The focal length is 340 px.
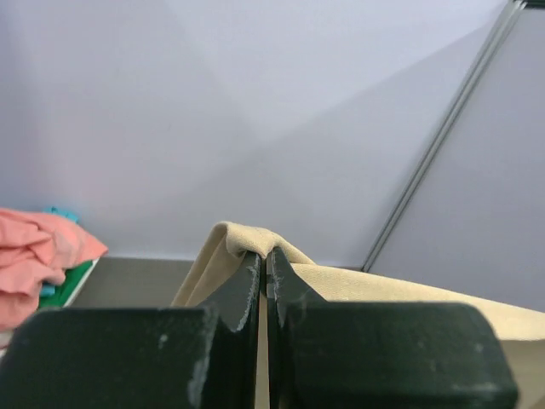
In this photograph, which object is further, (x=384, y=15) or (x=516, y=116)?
(x=516, y=116)

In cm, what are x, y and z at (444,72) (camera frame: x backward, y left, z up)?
(-93.0, -47.9, 37.7)

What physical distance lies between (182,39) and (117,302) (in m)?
0.59

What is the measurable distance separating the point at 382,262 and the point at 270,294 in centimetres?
120.8

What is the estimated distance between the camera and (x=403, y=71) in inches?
35.06

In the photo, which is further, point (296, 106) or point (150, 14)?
point (296, 106)

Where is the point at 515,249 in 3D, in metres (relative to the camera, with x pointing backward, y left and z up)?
(-0.821, -0.602, -0.106)

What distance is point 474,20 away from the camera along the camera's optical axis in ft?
2.85

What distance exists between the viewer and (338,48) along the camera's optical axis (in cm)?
80.4

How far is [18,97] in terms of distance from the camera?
65.1cm

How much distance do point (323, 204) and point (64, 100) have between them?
2.390 feet

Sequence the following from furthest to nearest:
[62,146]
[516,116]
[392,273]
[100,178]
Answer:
[392,273], [516,116], [100,178], [62,146]

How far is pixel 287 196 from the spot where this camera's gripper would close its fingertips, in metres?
0.85

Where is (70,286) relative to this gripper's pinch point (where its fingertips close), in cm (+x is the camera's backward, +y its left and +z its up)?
(-50.5, 39.8, -14.1)

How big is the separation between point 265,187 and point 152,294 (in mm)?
407

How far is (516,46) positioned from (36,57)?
111.5cm

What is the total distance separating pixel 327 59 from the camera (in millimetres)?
810

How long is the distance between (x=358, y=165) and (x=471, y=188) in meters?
0.32

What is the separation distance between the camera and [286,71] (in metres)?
0.79

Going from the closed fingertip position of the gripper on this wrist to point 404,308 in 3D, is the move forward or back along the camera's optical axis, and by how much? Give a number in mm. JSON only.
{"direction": "back", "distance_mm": 115}

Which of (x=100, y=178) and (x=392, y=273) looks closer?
(x=100, y=178)

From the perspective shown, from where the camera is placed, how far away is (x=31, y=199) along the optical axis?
2.504 feet

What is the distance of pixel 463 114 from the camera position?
3.226 ft

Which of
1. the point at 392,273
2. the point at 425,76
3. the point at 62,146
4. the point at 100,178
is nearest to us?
the point at 62,146

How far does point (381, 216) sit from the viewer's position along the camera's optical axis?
1.17 metres

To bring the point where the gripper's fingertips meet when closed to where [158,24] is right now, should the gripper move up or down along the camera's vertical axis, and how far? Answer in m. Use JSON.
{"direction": "up", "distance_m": 0.380}

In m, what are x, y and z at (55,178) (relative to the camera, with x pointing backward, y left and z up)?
(-0.755, 0.496, 0.063)
